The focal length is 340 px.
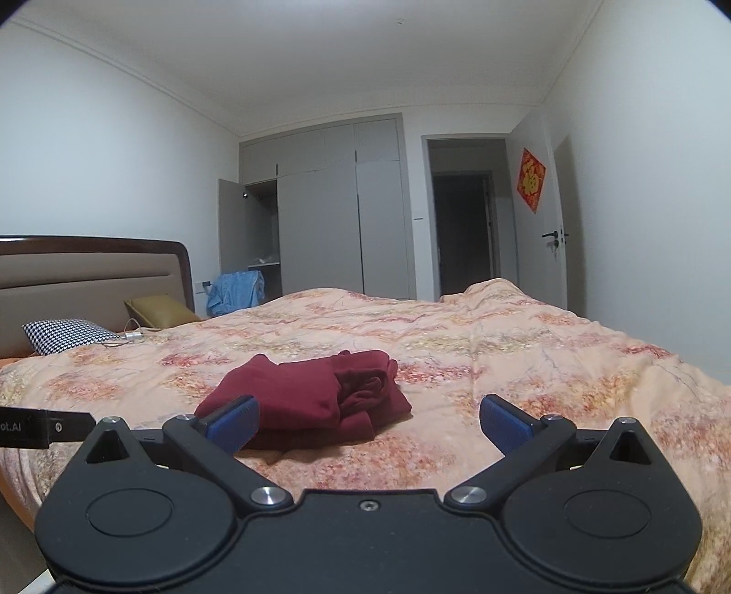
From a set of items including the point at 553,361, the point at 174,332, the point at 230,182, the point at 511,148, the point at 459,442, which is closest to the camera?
the point at 459,442

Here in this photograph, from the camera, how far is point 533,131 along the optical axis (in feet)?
7.29

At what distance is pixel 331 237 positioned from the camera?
10.578 feet

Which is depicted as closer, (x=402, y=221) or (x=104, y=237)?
(x=104, y=237)

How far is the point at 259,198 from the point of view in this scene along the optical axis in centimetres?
369.8

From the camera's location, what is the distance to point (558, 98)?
2.22 metres

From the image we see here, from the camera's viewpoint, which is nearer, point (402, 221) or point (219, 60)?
point (219, 60)

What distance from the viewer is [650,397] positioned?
326 millimetres

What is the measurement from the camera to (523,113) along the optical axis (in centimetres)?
272.0

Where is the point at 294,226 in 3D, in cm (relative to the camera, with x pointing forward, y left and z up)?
(328.3, 75.1, 88.0)

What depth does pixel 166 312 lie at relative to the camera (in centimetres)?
177.9

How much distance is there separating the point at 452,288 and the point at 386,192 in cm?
173.9

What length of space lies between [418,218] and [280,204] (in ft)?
4.58

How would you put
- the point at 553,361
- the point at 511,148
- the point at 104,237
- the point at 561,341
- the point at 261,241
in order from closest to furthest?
the point at 553,361, the point at 561,341, the point at 104,237, the point at 511,148, the point at 261,241

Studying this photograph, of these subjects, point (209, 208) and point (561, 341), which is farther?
point (209, 208)

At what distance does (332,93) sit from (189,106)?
1411 millimetres

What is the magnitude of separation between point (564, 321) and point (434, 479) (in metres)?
0.74

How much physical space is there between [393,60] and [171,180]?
2149 mm

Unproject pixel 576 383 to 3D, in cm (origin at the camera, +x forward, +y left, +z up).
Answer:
(43.5, -30.7, -10.2)

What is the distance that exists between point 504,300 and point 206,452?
1270 millimetres

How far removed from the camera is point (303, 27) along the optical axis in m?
1.85

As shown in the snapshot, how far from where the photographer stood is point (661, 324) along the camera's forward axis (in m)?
1.43

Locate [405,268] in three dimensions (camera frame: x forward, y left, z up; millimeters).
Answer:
(3164, -327, 431)
